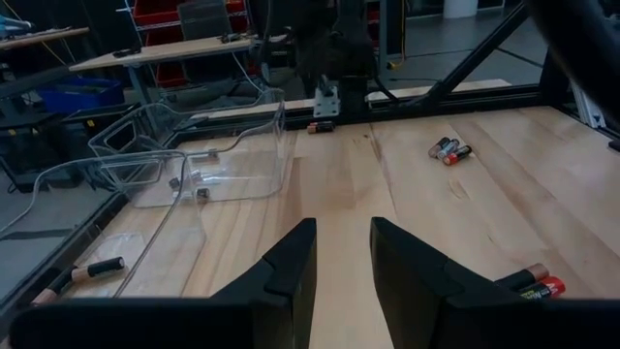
the battery near <452, 158> approach depth from the jaw tips: 0.327 m.
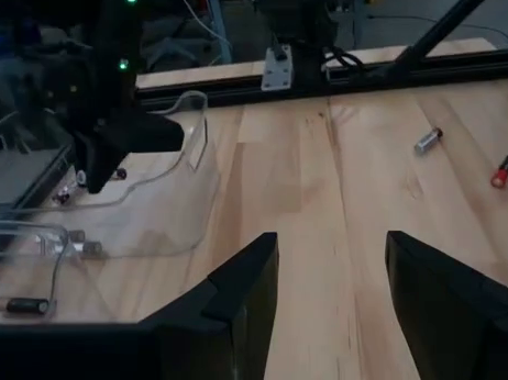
the black-and-copper battery near <499, 178> approach depth from the jaw tips: 0.279 m.
